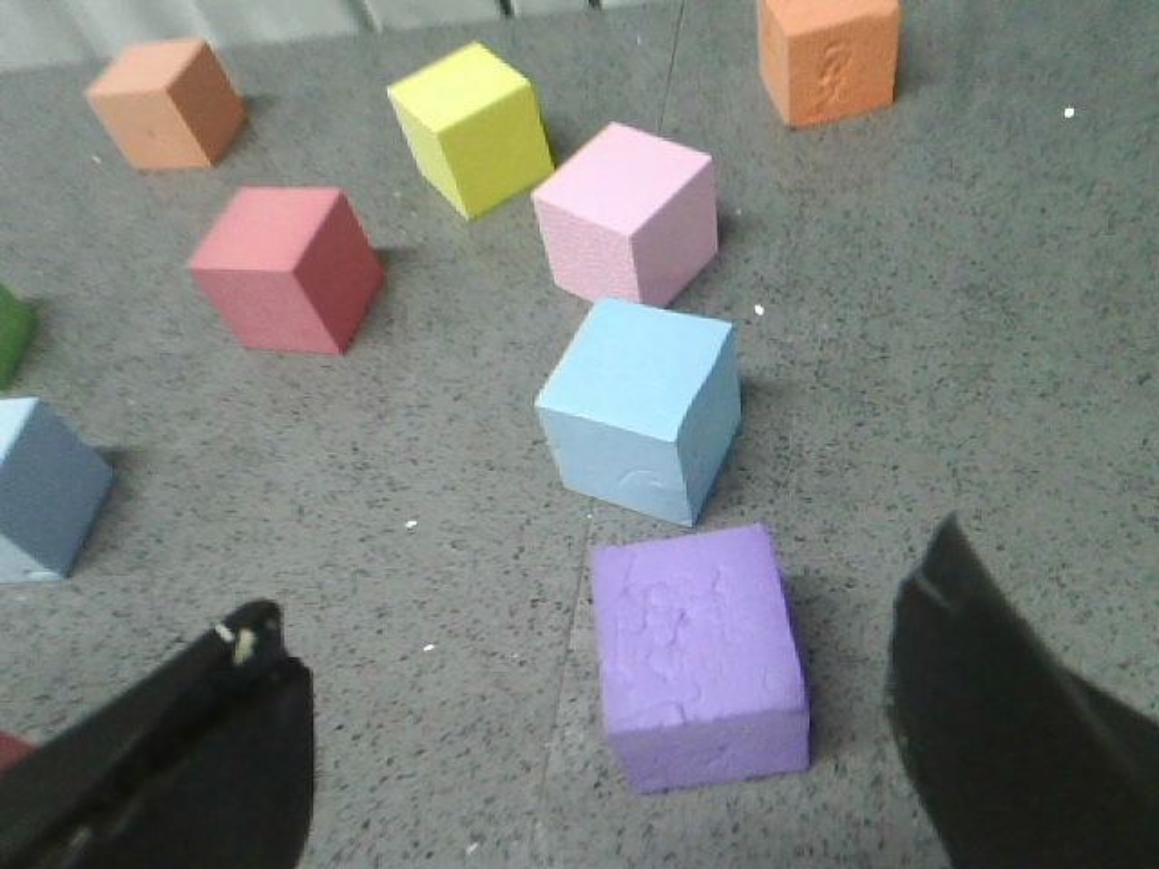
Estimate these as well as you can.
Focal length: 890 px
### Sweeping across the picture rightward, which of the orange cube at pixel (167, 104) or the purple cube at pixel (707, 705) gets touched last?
the purple cube

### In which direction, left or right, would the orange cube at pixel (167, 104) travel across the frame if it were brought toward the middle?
right

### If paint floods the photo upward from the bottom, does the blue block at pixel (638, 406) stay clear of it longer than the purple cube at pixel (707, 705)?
yes

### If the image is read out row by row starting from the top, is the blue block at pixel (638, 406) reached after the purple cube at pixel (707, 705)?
no

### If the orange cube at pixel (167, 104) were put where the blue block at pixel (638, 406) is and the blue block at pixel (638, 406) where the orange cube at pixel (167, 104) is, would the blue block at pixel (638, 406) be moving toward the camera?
no

